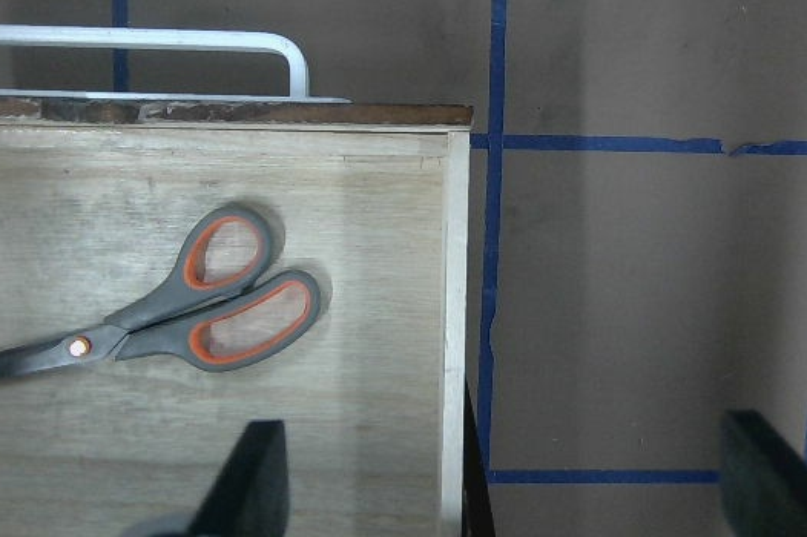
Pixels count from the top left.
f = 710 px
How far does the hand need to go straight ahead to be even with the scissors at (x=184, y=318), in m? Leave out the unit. 0.190
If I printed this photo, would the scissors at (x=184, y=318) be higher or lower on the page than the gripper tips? higher
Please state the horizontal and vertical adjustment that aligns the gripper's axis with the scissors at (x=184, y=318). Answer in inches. left by 5.6; down by 1.4
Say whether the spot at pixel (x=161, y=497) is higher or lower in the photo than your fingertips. lower
